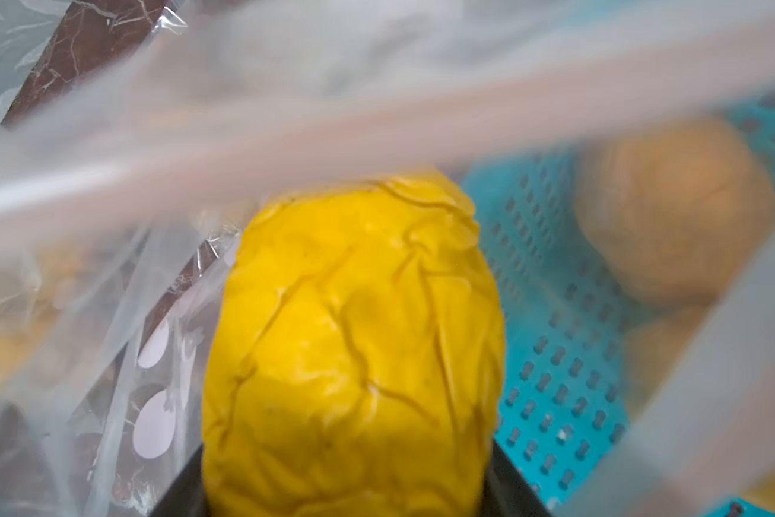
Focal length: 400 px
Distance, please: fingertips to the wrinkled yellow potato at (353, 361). 4.2 cm
